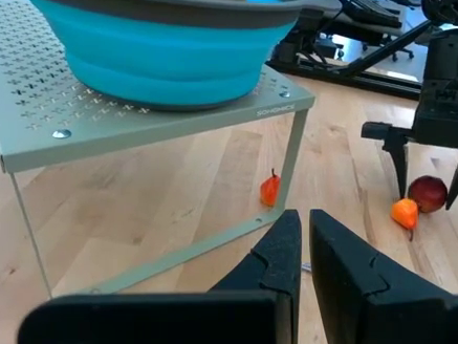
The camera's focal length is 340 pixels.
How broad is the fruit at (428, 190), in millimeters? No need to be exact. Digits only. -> 41
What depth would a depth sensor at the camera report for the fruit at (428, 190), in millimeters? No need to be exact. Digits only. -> 423
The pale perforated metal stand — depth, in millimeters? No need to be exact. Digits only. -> 202
